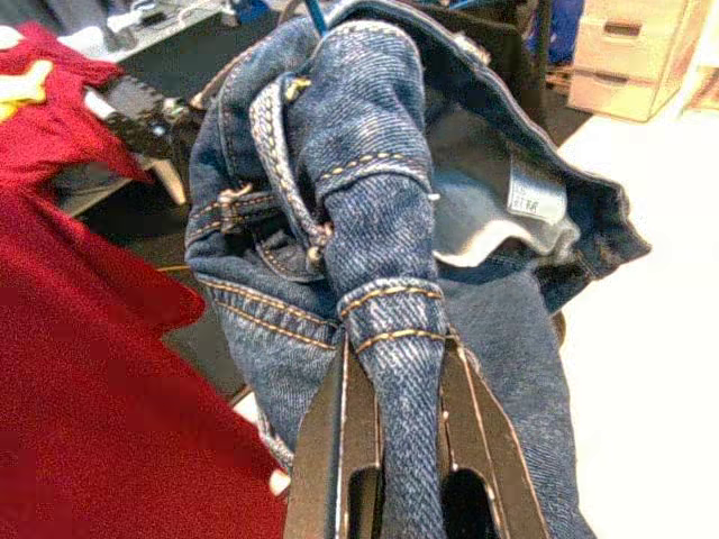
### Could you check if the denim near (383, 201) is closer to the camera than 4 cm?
no

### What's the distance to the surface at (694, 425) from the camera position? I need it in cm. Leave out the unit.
78.0

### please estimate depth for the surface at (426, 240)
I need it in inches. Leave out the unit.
3.5

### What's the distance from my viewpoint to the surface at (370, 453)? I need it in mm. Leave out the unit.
68

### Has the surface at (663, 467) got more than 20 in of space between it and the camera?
yes

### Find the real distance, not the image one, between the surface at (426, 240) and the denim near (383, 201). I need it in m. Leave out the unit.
0.011

